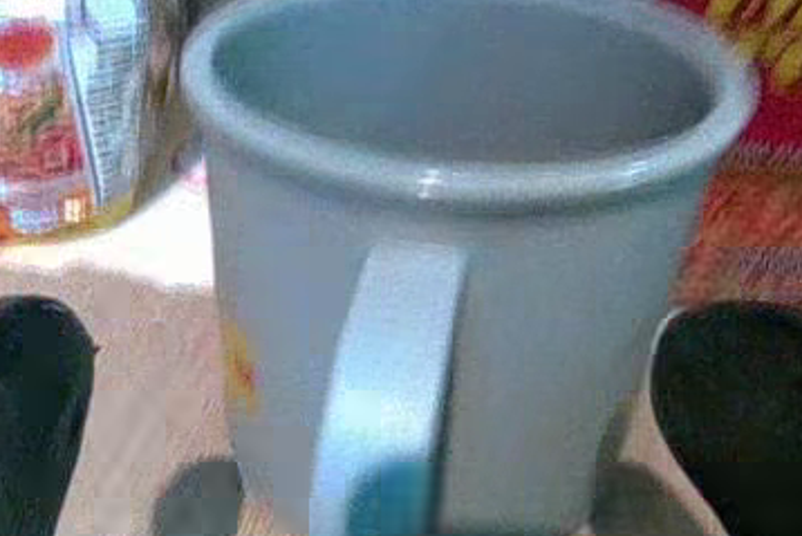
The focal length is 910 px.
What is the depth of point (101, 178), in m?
0.231
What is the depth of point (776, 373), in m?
0.084
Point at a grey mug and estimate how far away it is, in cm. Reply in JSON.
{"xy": [458, 261], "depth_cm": 10.5}
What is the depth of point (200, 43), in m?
0.138
